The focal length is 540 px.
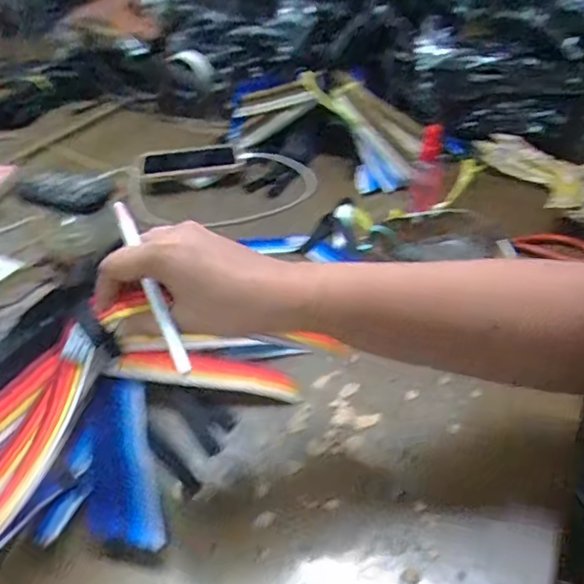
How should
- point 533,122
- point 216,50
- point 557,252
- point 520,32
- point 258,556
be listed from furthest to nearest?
point 216,50 > point 533,122 > point 520,32 > point 557,252 > point 258,556

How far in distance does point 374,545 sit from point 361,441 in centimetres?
8.5

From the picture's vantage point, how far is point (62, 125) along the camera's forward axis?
3.529 feet

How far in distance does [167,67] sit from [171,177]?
30.5 centimetres

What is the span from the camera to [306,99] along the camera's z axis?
30.60 inches

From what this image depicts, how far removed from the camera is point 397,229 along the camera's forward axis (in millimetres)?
618

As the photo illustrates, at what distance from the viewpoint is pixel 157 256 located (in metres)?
0.316

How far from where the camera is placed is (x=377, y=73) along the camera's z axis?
2.832 ft

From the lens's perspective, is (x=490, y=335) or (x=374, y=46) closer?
(x=490, y=335)

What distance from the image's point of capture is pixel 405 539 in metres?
0.375

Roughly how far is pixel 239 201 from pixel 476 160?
337 millimetres

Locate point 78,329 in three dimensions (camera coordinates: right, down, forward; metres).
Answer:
(-0.149, 0.026, 0.379)

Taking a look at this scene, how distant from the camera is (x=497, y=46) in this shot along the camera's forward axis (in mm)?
717

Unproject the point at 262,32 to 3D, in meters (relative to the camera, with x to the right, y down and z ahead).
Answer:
(-0.051, -0.447, 0.937)

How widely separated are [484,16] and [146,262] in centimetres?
61.6

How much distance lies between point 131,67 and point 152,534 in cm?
88.1

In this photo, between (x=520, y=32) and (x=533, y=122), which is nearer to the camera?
(x=520, y=32)

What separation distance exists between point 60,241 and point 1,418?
0.203 metres

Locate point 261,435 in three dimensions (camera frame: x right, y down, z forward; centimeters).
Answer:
(-2.5, 12.0, 45.3)

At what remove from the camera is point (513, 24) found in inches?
26.92

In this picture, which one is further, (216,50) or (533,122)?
(216,50)

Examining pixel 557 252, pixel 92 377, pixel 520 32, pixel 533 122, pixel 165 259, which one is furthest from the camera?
pixel 533 122

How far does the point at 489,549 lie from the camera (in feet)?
1.197
